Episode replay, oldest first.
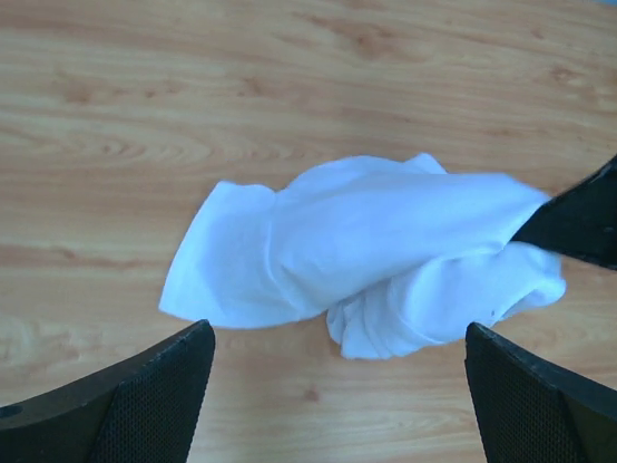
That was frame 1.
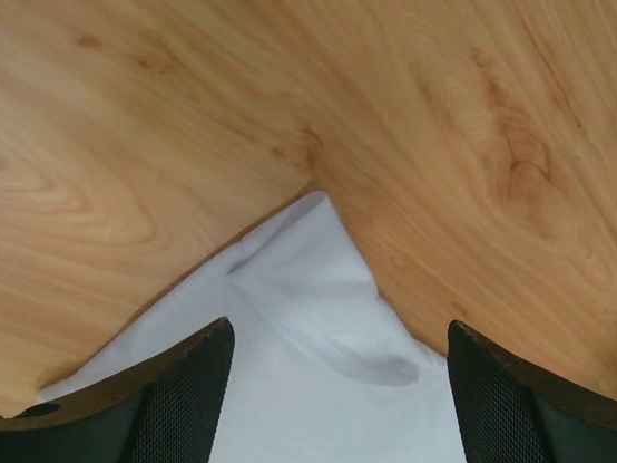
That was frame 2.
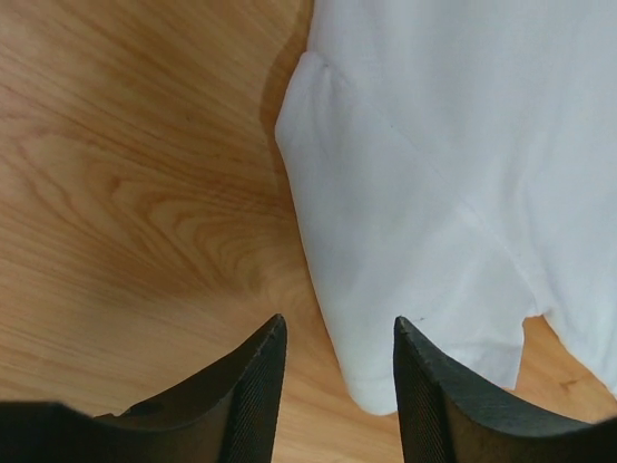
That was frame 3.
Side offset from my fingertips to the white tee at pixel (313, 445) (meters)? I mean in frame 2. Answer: Left: 0.021 meters
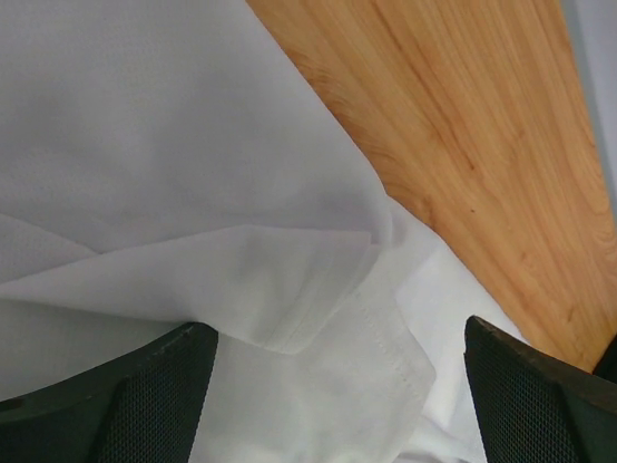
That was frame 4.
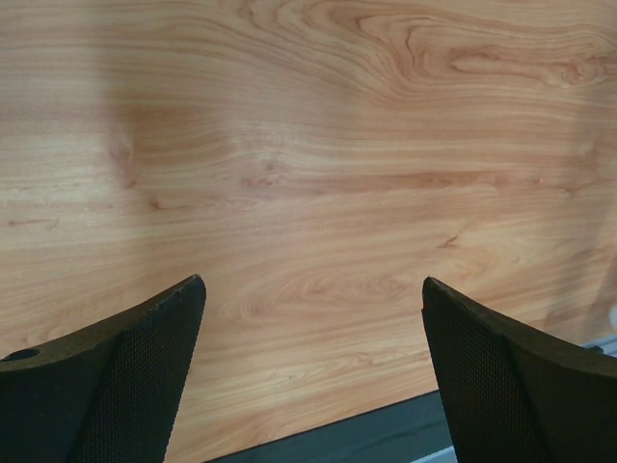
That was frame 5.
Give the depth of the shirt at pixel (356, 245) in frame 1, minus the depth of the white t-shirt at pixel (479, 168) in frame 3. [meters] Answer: 0.143 meters
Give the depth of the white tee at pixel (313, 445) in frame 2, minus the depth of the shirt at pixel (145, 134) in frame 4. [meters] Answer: 0.219 meters
